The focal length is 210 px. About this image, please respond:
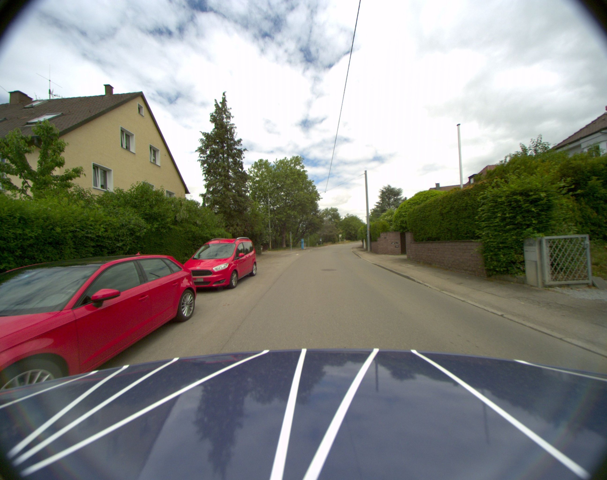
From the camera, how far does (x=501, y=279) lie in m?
6.29

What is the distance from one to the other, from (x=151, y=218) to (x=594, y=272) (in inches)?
542

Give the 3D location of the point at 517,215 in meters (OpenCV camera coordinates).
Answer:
(5.80, -0.73, 5.82)

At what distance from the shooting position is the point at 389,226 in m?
20.1

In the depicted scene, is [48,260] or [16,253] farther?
[48,260]

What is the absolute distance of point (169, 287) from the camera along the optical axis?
3943 millimetres

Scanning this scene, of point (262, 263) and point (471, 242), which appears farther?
point (262, 263)

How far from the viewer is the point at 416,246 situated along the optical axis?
1215 cm

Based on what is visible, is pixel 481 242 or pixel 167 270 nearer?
pixel 167 270

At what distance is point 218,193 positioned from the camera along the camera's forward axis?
16.6m

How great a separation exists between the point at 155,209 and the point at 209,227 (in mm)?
4143

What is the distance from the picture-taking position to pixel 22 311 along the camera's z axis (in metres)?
2.96

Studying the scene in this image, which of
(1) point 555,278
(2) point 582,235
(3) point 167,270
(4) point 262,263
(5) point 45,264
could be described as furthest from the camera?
(4) point 262,263

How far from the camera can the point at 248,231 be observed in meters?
18.3

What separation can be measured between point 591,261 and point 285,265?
12481mm

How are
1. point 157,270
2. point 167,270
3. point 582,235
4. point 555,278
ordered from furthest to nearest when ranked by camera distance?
point 582,235 > point 555,278 > point 167,270 > point 157,270

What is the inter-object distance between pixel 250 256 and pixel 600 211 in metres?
11.8

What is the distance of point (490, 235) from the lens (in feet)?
21.6

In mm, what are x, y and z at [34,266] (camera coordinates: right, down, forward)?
(-5968, 521, 4705)

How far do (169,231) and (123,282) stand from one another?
6.41 meters

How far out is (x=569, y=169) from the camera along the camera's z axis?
6541 mm

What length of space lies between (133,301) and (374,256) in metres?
18.8

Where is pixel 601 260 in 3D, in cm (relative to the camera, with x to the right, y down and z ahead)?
(828, 52, 595)
